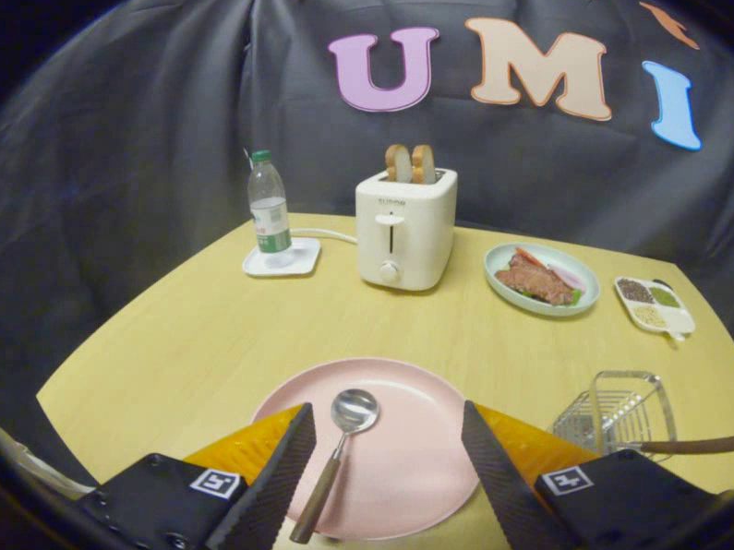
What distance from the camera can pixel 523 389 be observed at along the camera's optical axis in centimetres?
27.3

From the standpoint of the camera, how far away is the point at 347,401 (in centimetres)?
26.1

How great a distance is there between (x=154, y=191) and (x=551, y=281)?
1041 mm

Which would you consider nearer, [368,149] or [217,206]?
[368,149]

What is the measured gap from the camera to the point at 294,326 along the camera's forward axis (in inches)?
15.37

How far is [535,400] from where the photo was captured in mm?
259

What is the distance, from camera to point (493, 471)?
3.23 inches

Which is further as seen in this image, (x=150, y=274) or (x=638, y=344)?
(x=150, y=274)

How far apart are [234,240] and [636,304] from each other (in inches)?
32.16

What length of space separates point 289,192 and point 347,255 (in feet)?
1.48

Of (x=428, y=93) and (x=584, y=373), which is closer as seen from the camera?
(x=584, y=373)

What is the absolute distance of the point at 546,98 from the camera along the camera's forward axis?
481mm

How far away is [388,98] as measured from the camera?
63.0 centimetres

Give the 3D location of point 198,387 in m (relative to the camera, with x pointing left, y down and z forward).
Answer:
(0.202, 0.146, 0.293)

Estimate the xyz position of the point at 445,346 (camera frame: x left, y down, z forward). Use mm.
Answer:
(-93, 98, 344)

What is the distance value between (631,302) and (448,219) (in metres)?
0.35

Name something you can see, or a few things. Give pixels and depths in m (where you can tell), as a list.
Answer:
- counter [187, 343]: 0.358 m
- pink plate [413, 492]: 0.180 m
- wooden handle [690, 446]
- wire cutlery holder [621, 413]
- spoon [338, 462]: 0.196 m

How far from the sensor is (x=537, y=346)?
0.33 metres
